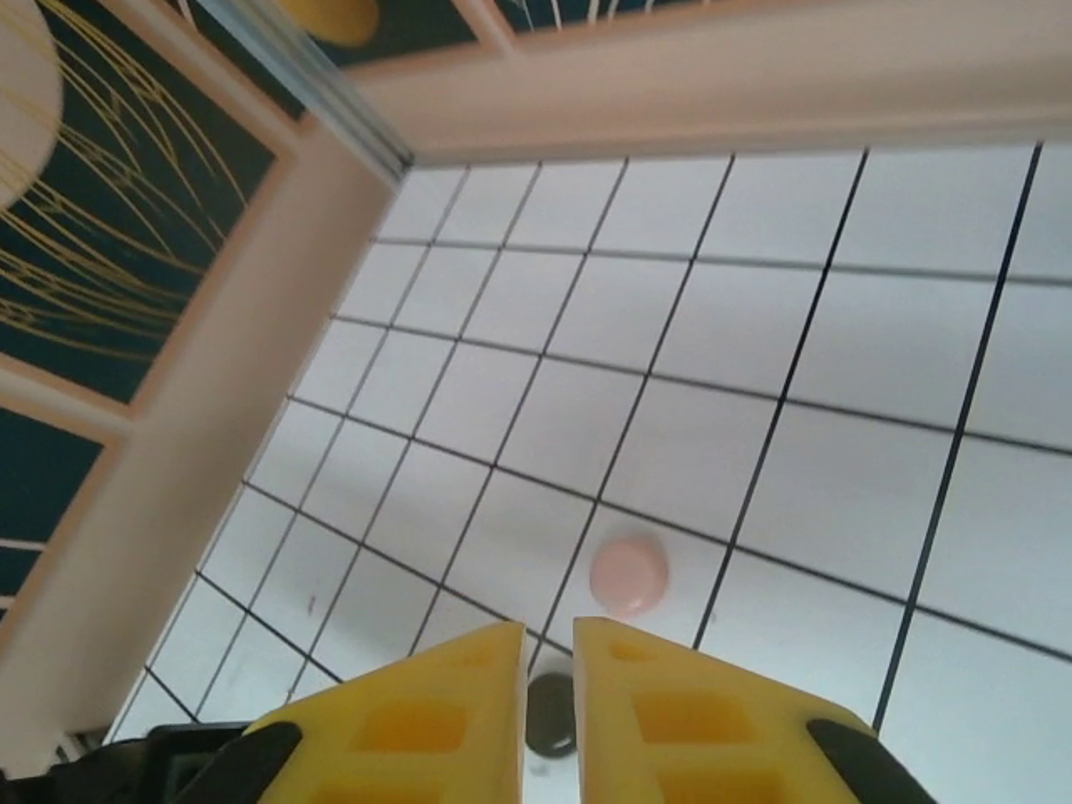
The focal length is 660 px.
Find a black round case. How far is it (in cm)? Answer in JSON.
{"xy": [548, 712], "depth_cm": 40.6}
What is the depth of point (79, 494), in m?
0.636
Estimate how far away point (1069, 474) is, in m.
0.331
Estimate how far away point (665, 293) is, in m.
0.508
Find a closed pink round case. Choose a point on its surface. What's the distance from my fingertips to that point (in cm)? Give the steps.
Where the fingertips would meet: pixel (550, 653), depth ≈ 9.3 cm
Closed pink round case: pixel (630, 573), depth ≈ 42.0 cm
Forward = object depth − fingertip depth = 42.0 − 9.3 = 32.7 cm
Right of the fingertips ≈ 5.8 cm
Down from the fingertips ≈ 7.0 cm
Total distance = √(forward² + right² + down²) = √(32.7² + 5.8² + 7.0²) = 33.9 cm
